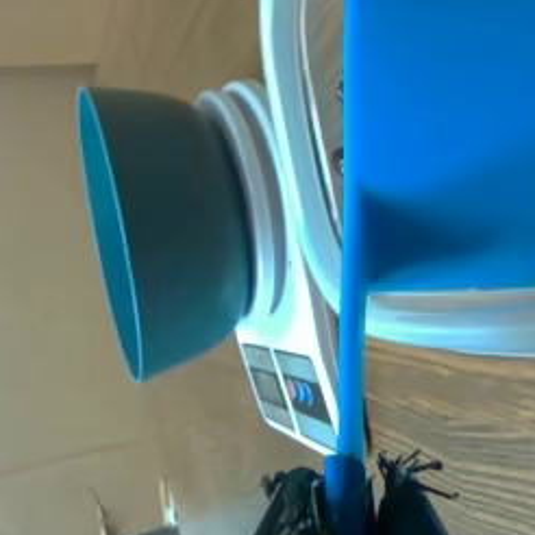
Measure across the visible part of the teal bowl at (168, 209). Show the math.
Physical span ≈ 13.9 cm
Edge pixels: (144, 94), (196, 356)
Span in pixels = √((196 − 144)² + (356 − 94)²) = 267 px
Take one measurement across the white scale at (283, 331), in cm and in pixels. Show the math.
Physical span ≈ 21.7 cm
Edge pixels: (243, 82), (305, 444)
Span in pixels = √((305 − 243)² + (444 − 82)²) = 367 px
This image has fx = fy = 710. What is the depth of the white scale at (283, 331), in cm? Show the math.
Distance from the camera = focal length × physical span / span in pixels = 710 × 21.7 / 367 = 42.0 cm
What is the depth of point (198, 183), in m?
0.345
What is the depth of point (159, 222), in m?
0.329
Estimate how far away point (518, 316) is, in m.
0.124
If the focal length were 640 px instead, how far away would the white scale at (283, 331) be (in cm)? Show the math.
Distance from the camera = focal length × physical span / span in pixels = 640 × 21.7 / 367 = 37.8 cm
